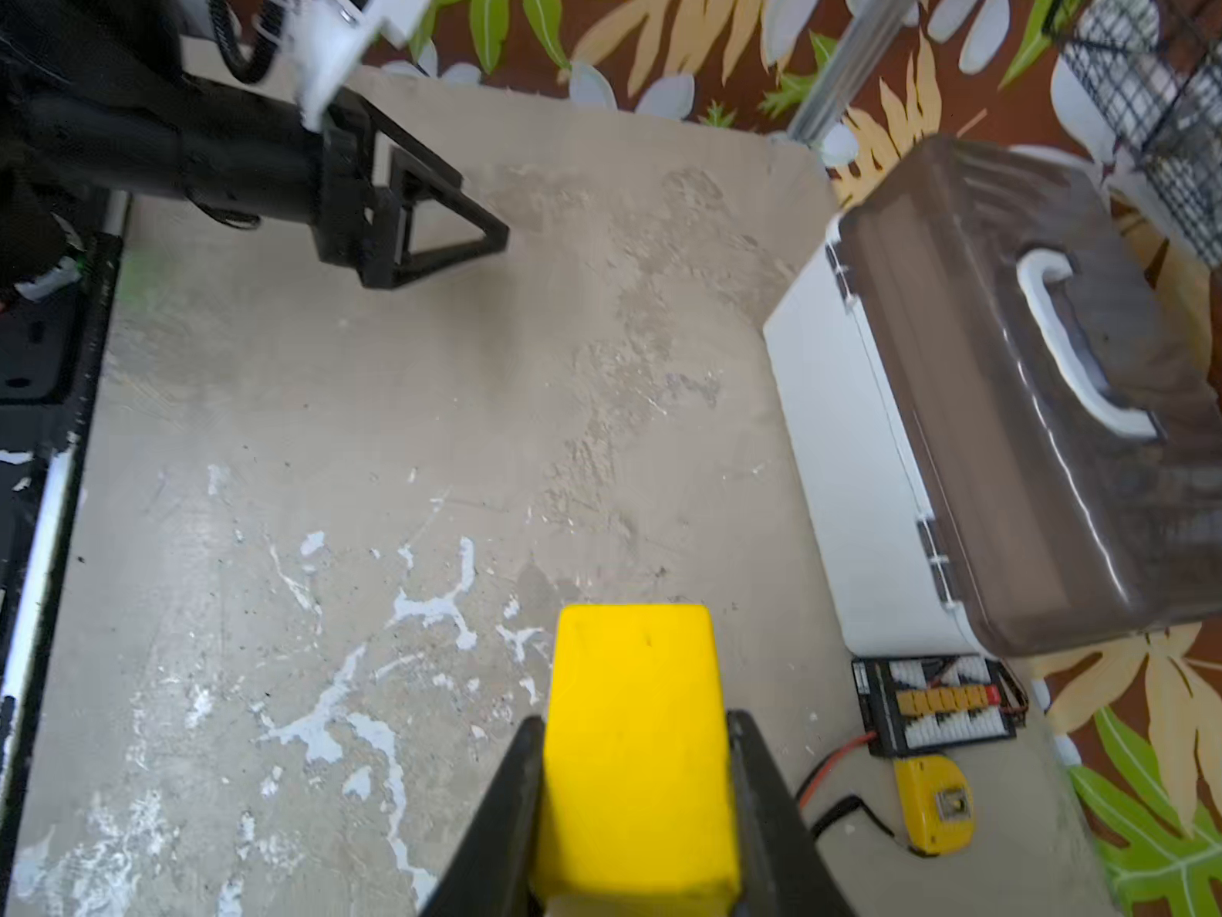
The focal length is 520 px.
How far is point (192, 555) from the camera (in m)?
0.326
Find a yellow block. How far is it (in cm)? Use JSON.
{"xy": [632, 657], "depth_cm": 9.3}
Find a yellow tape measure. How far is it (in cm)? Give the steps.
Location: (933, 806)
Edge pixels: (902, 811), (971, 797)
Size in pixels = √((971 − 902)² + (811 − 797)²) = 70 px
Actual size ≈ 5.4 cm
Distance from the camera = focal length × actual size / size in pixels = 520 × 5.4 / 70 = 40.1 cm
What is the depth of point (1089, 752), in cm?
46.6
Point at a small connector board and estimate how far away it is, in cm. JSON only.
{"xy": [936, 705], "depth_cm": 41.5}
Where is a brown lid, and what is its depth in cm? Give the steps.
Location: (1010, 439)
Edge pixels: (910, 153), (1153, 629)
Size in pixels = √((1153 − 910)² + (629 − 153)²) = 534 px
Actual size ≈ 30.5 cm
Distance from the camera = focal length × actual size / size in pixels = 520 × 30.5 / 534 = 29.7 cm
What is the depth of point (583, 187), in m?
0.549
